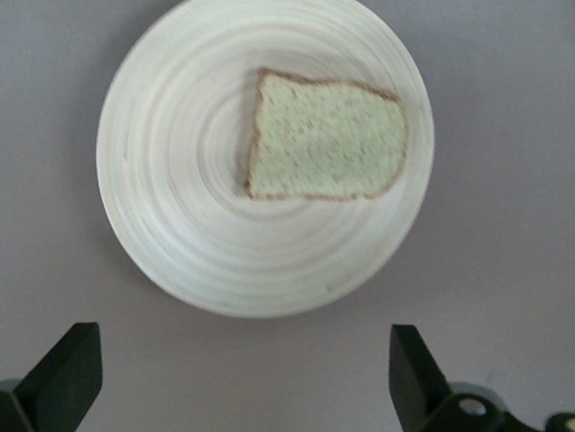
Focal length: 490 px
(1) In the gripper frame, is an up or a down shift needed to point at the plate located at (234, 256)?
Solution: down
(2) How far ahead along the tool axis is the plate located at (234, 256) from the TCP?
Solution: 29.8 cm
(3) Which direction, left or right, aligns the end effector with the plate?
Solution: left
